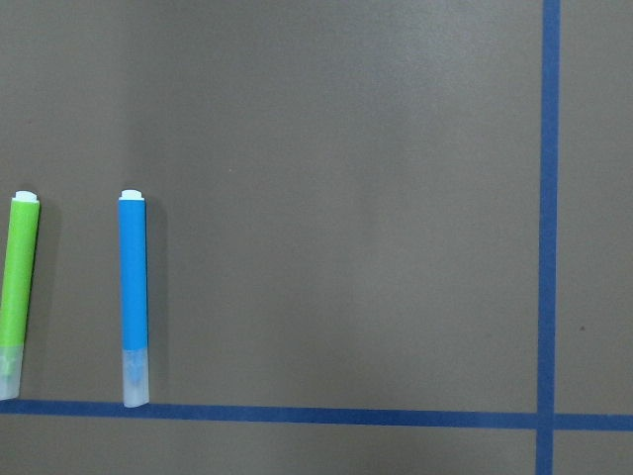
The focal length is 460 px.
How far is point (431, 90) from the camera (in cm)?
27.7
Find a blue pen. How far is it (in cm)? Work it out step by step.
Location: (131, 202)
Edges: (131, 190), (136, 405)
Apparent size = √((136 - 131)² + (405 - 190)²) = 215 px
Real size ≈ 13.4 cm
Distance = focal length · real size / apparent size = 460 · 13.4 / 215 = 28.7 cm
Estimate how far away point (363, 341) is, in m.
0.285
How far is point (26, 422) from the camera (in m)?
0.302
